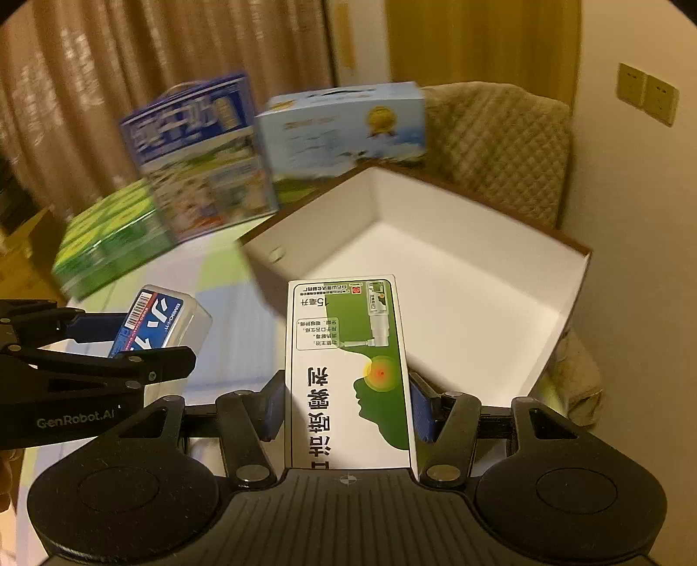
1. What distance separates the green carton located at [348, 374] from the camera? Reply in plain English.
Approximately 12.1 centimetres.
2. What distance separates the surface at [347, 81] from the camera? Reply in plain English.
Approximately 95.0 centimetres.
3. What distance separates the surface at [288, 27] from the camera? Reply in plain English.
Approximately 100.8 centimetres.
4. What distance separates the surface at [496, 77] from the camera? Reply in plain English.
Approximately 54.1 centimetres.
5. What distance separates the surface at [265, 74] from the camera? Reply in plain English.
Approximately 109.9 centimetres.
